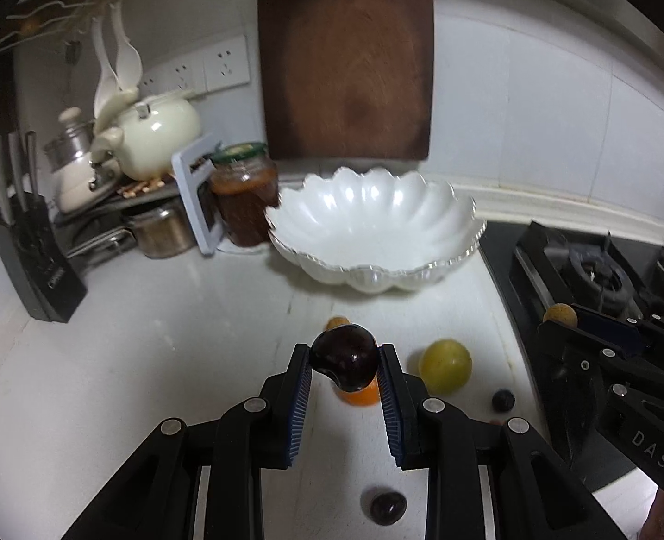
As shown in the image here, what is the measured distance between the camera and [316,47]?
334mm

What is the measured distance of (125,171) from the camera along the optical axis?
1.136 ft

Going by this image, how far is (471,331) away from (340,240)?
0.731 feet

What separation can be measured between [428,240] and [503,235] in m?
0.14

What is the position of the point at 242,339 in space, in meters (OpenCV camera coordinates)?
(-0.097, 0.074, 0.291)

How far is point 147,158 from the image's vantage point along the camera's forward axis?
0.34 metres

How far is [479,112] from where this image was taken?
383mm

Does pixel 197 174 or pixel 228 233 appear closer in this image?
pixel 197 174

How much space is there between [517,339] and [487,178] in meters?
0.33

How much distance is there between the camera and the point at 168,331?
0.30m

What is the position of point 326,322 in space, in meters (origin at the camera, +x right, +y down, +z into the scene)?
(-0.006, 0.056, 0.303)

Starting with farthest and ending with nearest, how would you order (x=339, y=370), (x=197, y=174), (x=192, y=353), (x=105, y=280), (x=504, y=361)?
(x=105, y=280) > (x=197, y=174) > (x=192, y=353) > (x=504, y=361) > (x=339, y=370)

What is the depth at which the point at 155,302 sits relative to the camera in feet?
1.14

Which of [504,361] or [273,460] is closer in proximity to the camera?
[273,460]

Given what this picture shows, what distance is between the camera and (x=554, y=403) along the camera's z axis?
18.5 cm

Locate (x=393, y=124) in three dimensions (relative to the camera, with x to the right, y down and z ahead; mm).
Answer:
(94, -228, 398)

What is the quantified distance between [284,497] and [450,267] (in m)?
0.26

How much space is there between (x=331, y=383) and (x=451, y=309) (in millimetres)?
159

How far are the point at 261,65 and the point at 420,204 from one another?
0.35 meters

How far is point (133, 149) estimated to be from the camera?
12.51 inches

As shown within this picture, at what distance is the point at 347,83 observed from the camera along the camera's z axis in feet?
1.20

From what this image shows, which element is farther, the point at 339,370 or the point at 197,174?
the point at 197,174

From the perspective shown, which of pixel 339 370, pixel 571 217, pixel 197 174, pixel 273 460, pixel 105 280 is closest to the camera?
pixel 273 460
